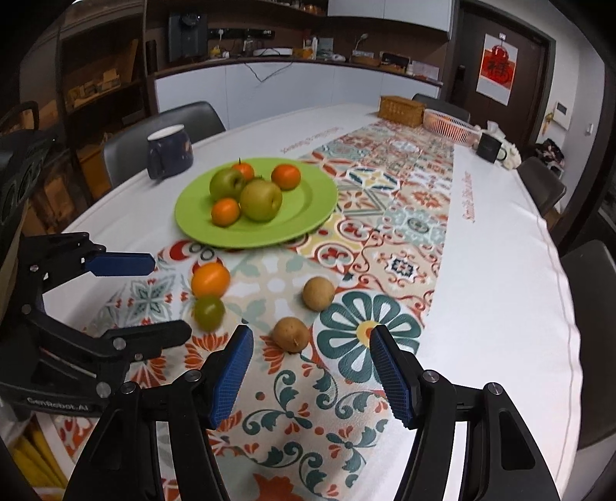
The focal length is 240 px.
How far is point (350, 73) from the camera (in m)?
1.483
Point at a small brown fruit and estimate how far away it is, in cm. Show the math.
Position in the image: (289, 333)
Endpoints: (277, 321), (304, 348)
Span in pixels = sqrt((304 - 277)^2 + (348 - 321)^2) = 38 px
Physical span ≈ 2.8 cm
Distance from the camera = focal length * physical span / span in pixels = 240 * 2.8 / 38 = 17.7 cm
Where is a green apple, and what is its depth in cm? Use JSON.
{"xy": [261, 197], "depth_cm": 24.7}
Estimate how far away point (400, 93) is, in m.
1.419
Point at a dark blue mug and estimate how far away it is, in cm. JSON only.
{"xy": [169, 157], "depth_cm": 34.3}
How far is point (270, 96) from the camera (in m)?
1.159
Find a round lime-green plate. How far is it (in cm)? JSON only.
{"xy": [308, 204], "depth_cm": 29.5}
